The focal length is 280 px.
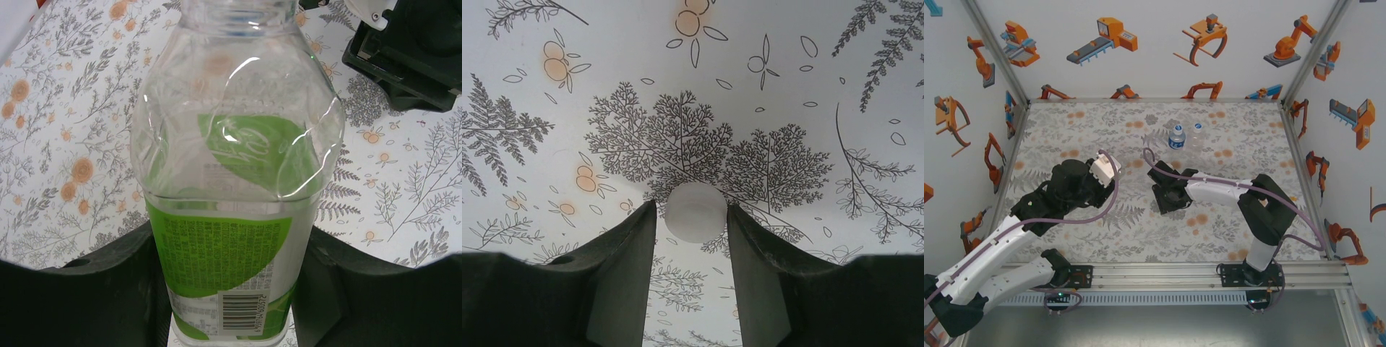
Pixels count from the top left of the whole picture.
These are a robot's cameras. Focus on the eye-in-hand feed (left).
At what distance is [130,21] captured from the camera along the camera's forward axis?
0.43 metres

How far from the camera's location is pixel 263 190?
71 millimetres

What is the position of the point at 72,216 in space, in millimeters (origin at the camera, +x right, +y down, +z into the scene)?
(-239, 65, 431)

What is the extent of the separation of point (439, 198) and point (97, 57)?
50.3 cm

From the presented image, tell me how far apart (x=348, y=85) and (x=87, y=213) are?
40.1 cm

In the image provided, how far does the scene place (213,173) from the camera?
7.1 cm

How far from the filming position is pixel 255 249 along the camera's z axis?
8.0 cm

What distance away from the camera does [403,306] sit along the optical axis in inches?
1.72

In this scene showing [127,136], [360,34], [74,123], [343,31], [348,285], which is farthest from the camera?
[74,123]

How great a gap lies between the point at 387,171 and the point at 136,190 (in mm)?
322

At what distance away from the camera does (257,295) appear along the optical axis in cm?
9.4

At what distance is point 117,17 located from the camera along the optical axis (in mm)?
443

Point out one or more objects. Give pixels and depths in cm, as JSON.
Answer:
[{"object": "green label", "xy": [231, 217], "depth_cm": 7.3}]

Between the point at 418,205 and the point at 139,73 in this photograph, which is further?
the point at 139,73

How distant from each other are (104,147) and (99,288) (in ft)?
1.32

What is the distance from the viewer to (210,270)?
8.6 centimetres

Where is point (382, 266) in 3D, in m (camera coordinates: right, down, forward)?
(0.038, 0.023, 0.069)
